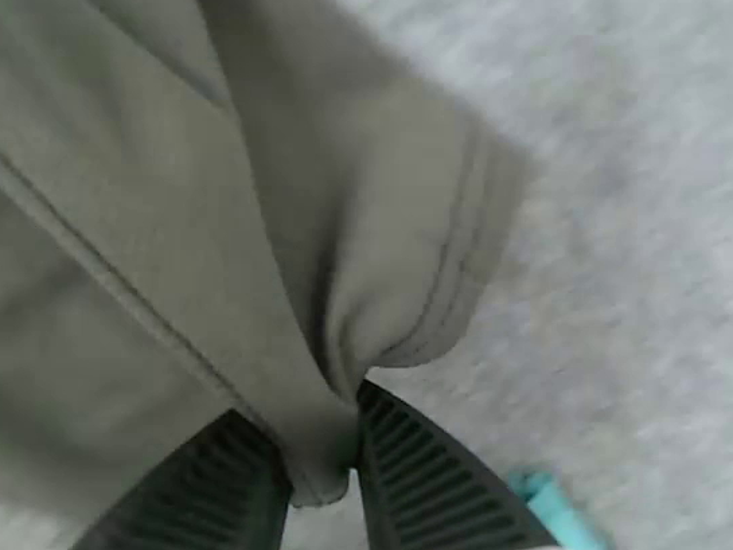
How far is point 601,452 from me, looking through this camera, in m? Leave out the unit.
0.245
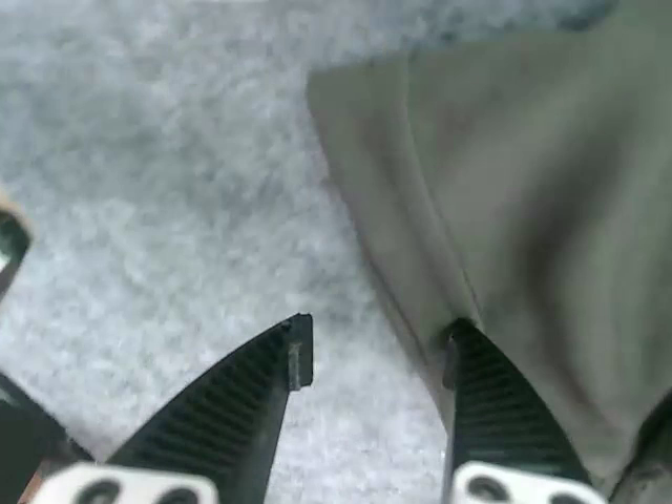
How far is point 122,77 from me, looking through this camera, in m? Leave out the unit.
0.090
